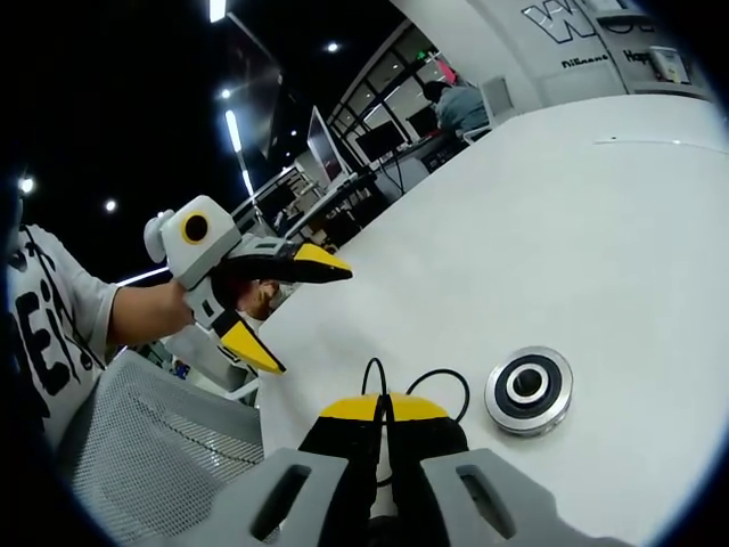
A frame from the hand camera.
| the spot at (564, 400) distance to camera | 6.6 cm |
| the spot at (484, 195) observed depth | 30.0 cm |
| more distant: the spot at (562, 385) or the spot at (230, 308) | the spot at (230, 308) |
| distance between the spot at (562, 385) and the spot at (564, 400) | 0.7 cm |
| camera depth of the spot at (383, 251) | 36.4 cm |
